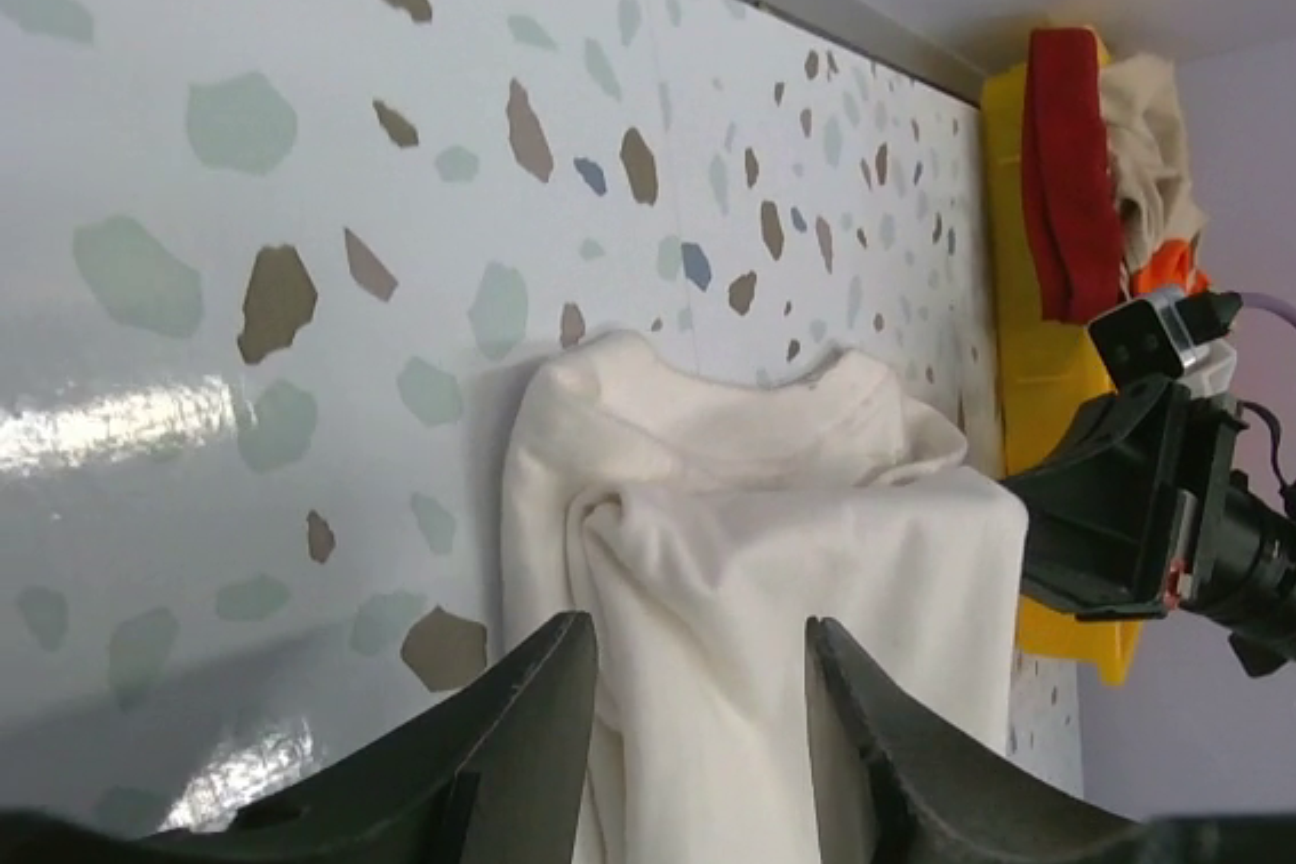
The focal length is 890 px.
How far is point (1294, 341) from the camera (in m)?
0.655
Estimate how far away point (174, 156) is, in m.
0.130
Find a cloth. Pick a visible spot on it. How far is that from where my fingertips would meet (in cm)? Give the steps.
Where the fingertips would meet: pixel (696, 630), depth ≈ 14.8 cm
Cloth: pixel (1075, 234), depth ≈ 46.8 cm
Forward = object depth - fingertip depth = 46.8 - 14.8 = 32.0 cm
Right of the fingertips ≈ 18.2 cm
Down from the fingertips ≈ -15.6 cm
Distance = sqrt(forward^2 + right^2 + down^2) = sqrt(32.0^2 + 18.2^2 + (-15.6)^2) = 40.0 cm
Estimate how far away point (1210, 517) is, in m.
0.346
